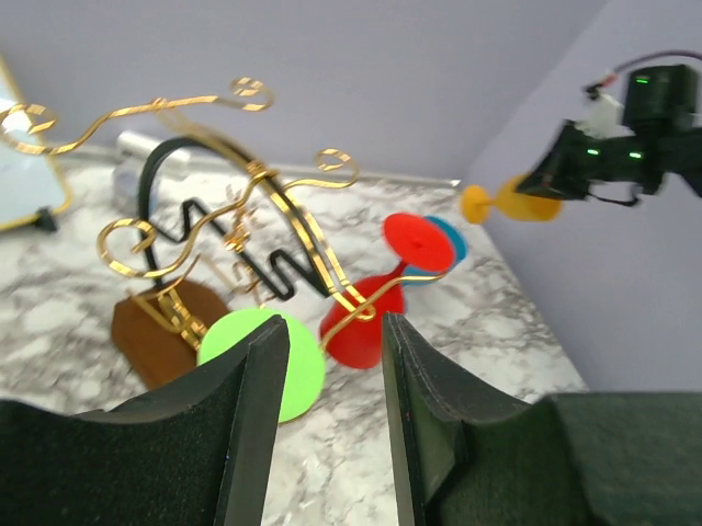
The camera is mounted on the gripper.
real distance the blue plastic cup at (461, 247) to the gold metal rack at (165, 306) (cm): 40.5
